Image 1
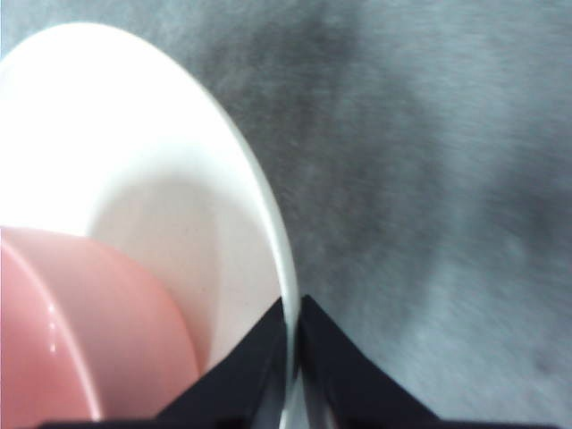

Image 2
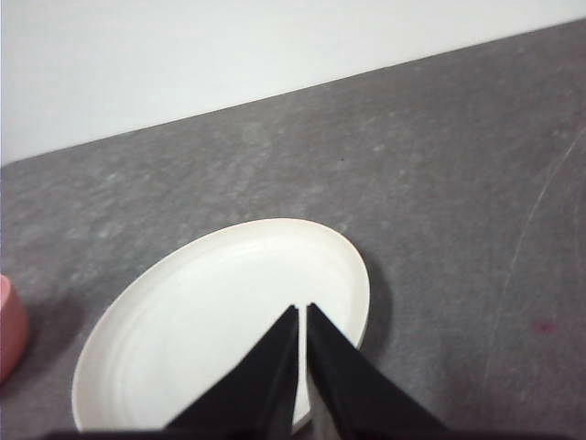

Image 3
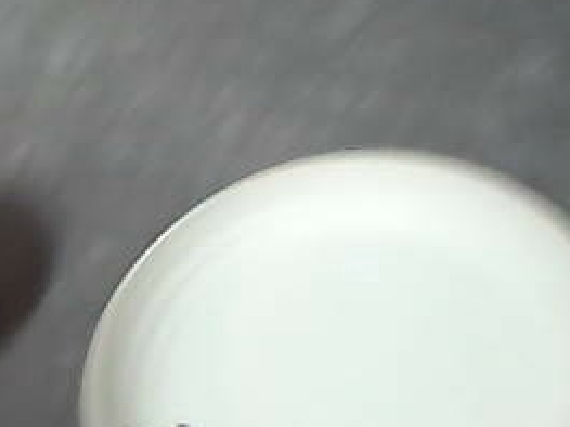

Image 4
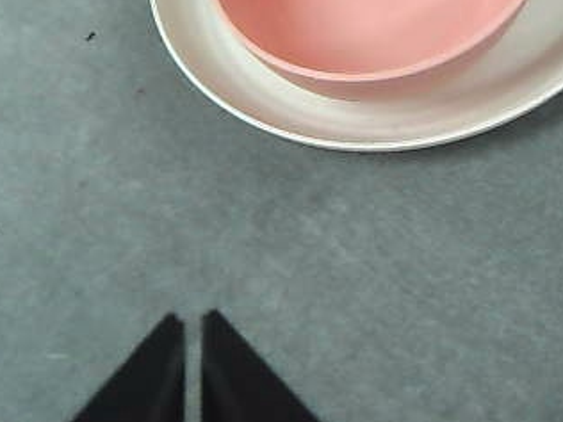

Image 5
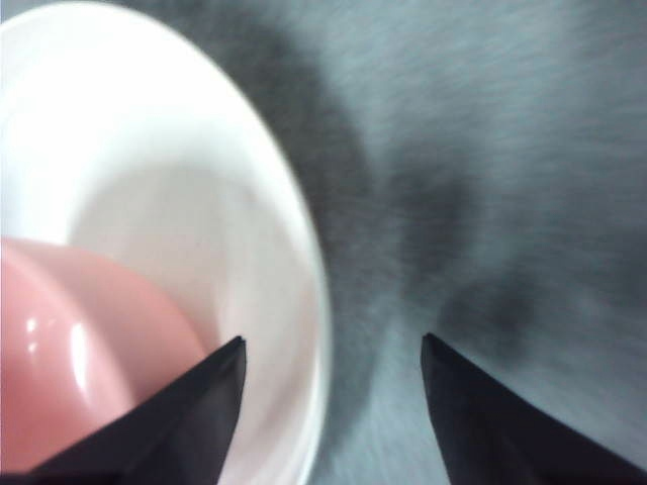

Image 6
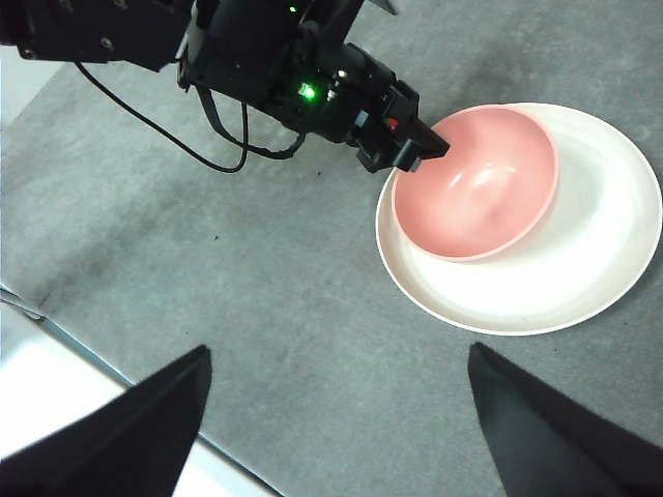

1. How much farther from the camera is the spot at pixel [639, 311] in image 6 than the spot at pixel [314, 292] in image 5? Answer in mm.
175
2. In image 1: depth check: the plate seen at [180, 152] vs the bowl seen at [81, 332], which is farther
plate
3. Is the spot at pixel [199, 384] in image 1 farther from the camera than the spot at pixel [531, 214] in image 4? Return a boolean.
False
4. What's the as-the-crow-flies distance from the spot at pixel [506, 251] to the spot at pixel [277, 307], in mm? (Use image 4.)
83
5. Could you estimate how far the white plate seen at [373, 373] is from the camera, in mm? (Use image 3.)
385
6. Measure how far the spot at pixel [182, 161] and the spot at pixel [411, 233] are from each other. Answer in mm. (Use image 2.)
386
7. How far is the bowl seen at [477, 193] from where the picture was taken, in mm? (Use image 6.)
388
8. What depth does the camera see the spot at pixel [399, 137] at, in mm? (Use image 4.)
302
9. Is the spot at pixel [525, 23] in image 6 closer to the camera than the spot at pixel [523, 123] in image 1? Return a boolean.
False
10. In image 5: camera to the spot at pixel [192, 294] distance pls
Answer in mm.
158
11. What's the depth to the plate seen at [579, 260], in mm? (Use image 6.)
336
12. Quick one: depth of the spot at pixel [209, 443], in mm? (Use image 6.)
373
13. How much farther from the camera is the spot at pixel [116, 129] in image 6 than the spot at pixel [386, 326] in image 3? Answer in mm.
214
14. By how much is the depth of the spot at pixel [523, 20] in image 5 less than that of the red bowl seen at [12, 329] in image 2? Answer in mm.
198
